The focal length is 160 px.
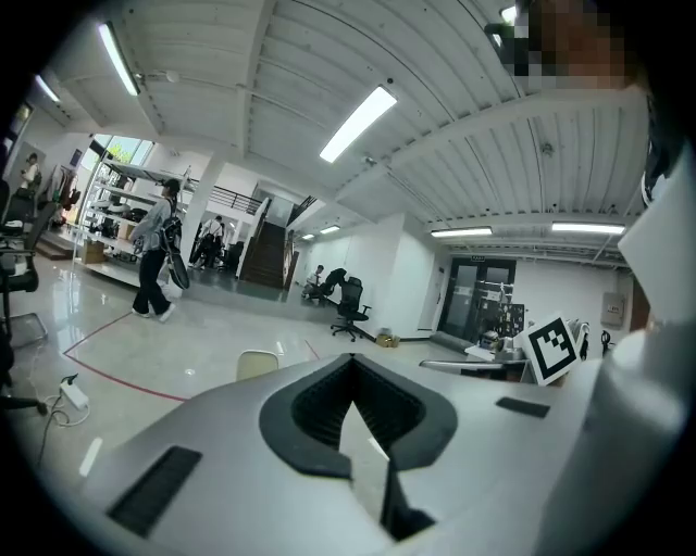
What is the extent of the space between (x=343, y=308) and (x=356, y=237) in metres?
2.197

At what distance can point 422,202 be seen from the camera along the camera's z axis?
2.712 metres

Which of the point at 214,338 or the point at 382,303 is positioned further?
the point at 382,303

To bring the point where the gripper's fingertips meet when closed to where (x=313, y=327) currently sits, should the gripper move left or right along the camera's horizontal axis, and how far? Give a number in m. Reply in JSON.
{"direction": "left", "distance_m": 0.662}

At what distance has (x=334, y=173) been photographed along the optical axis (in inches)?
103.21

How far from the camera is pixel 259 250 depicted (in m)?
5.373

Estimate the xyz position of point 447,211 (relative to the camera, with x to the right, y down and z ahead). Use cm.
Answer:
(186.4, -123.2, 269.4)

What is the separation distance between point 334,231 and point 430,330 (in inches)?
171.56

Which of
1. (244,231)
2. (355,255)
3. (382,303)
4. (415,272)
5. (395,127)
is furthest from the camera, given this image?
(244,231)

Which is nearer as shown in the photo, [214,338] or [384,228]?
[214,338]

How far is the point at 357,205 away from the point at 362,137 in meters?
1.785

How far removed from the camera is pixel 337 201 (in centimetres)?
326.2

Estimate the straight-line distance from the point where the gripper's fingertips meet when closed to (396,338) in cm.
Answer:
325.3

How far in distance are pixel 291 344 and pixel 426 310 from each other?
3314mm

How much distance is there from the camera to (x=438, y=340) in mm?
3973

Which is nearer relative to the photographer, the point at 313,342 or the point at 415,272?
the point at 313,342

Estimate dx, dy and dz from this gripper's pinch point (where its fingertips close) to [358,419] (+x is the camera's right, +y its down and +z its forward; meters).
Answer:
(0.067, 1.038, 0.898)

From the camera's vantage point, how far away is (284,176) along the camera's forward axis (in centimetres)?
268.7

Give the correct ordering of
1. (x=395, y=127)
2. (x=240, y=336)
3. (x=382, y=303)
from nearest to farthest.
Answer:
1. (x=395, y=127)
2. (x=240, y=336)
3. (x=382, y=303)

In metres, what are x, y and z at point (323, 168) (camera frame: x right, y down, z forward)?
(-0.435, -1.885, 2.545)

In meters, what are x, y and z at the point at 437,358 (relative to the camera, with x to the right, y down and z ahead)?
(1.725, 1.602, 2.746)

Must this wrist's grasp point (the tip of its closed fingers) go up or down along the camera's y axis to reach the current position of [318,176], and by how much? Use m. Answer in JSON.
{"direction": "up", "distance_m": 1.966}

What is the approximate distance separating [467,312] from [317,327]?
3841 millimetres

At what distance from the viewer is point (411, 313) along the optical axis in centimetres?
352.1

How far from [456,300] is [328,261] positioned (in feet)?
13.377

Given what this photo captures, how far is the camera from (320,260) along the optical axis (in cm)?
596.3

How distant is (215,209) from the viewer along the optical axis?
588.5 cm
